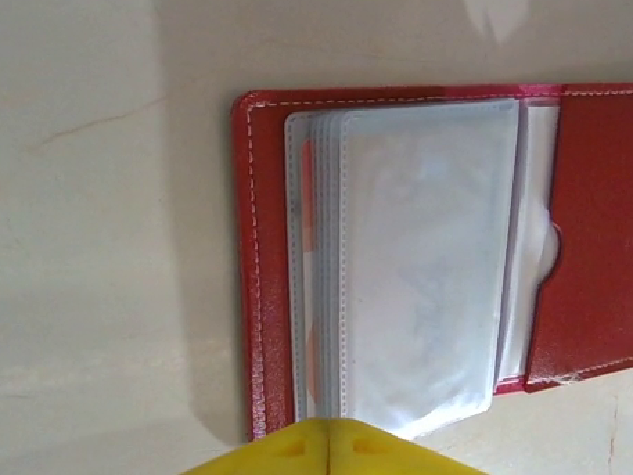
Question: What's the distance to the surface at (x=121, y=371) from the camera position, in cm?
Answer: 12.7

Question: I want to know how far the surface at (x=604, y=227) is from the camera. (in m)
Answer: 0.177

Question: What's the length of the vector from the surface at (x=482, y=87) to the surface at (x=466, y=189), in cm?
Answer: 3.1

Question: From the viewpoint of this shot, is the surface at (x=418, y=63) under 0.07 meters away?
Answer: No.

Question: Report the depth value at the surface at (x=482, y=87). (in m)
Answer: 0.150

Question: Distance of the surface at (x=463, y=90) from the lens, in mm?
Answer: 147

